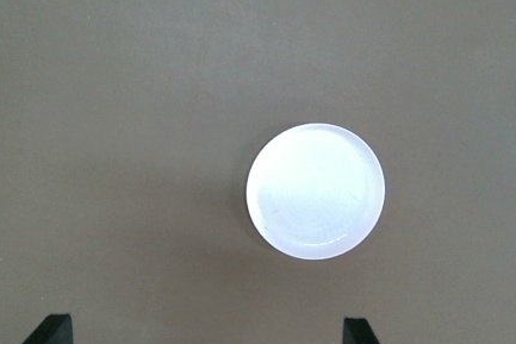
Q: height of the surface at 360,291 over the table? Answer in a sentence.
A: It's 0.000 m up.
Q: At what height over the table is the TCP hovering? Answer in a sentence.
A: The drop is 0.464 m.
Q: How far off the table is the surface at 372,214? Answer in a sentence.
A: Its height is 0.017 m.
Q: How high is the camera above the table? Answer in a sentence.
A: The camera is at 0.618 m.
